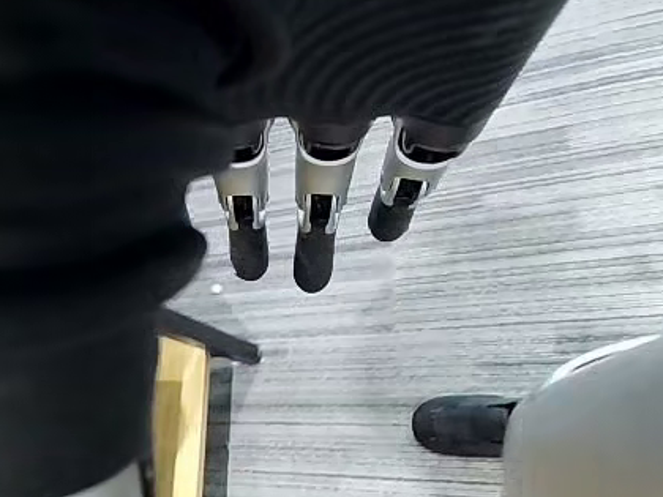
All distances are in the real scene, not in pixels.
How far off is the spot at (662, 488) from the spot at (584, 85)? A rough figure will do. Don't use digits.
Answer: fifty-nine centimetres
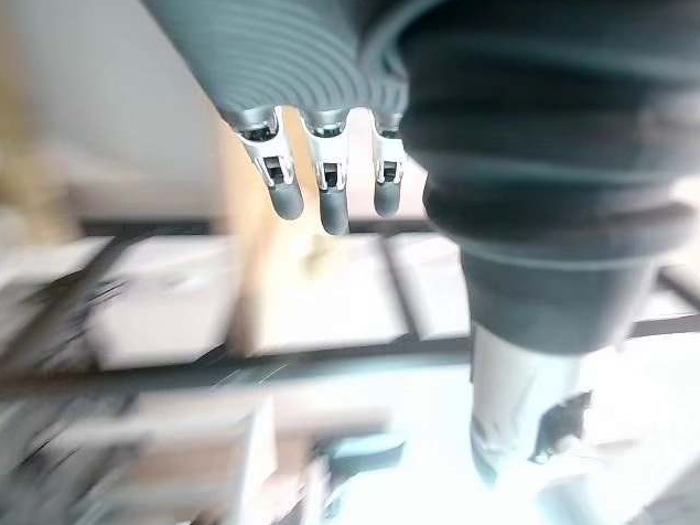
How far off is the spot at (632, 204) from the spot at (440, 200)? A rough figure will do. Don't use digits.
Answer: three centimetres
